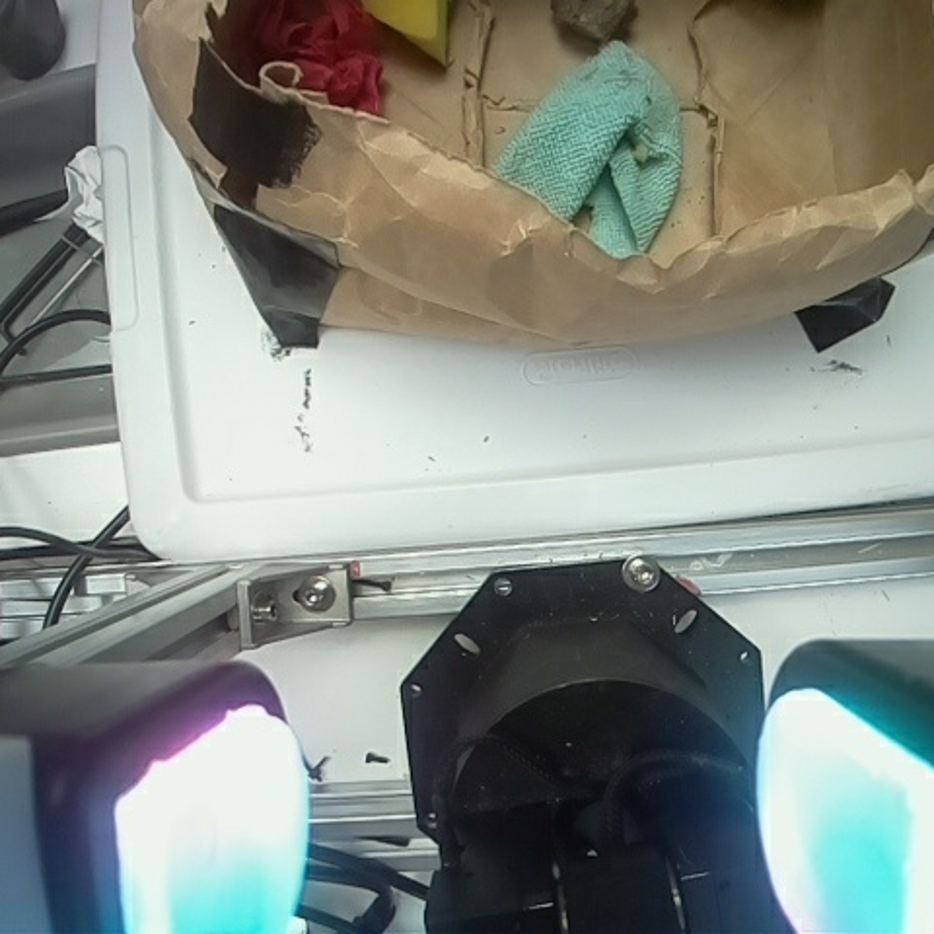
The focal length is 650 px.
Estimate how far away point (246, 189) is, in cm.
17.8
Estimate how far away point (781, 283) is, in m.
0.17
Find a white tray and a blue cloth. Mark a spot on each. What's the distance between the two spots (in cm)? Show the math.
White tray: pixel (557, 431), depth ≈ 28.9 cm
Blue cloth: pixel (606, 146), depth ≈ 25.4 cm
Difference in the image plane ≈ 11.3 cm
Depth difference = 28.9 - 25.4 = 3.5 cm
Distance = √(difference in the image plane² + depth difference²) = √(11.3² + 3.5²) = 11.8 cm
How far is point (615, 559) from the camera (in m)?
0.28
